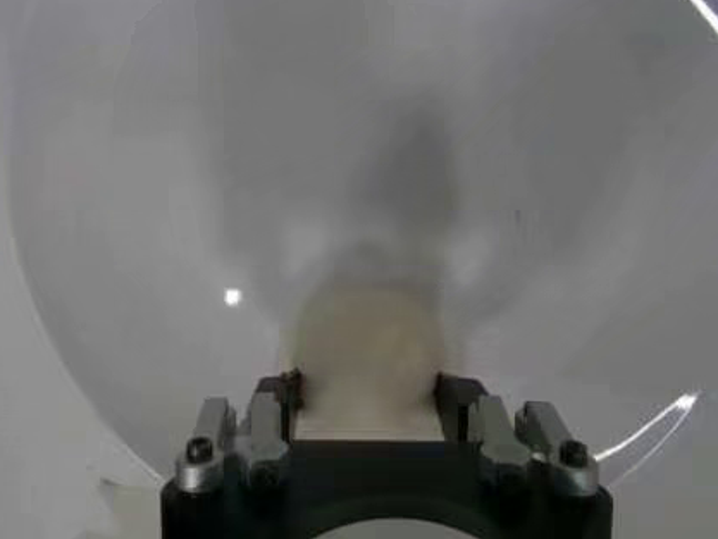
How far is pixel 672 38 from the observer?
0.241 metres

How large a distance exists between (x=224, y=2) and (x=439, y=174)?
116 mm

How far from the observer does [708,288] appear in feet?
0.856

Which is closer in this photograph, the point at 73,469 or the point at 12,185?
the point at 12,185

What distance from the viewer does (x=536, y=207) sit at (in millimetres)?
253

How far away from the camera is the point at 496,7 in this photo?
0.781 feet

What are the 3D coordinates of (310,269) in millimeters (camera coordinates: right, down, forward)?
(-22, 0, 249)

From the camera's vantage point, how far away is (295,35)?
9.20 inches

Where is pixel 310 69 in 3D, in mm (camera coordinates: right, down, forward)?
(-21, -85, 237)

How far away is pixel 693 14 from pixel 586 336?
14.5 cm

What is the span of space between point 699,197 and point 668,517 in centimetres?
15.5

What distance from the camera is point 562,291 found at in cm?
25.9

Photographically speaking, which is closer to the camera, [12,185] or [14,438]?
[12,185]

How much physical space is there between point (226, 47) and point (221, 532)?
0.186 metres

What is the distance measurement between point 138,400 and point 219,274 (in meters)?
0.068

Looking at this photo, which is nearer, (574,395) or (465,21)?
(465,21)

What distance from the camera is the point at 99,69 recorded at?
0.224 metres

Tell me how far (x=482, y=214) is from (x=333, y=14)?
0.352ft

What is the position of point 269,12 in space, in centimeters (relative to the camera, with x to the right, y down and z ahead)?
(-3.8, -10.7, 23.1)

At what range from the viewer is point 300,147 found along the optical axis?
24.2 cm

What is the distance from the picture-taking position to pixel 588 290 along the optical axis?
0.259 meters
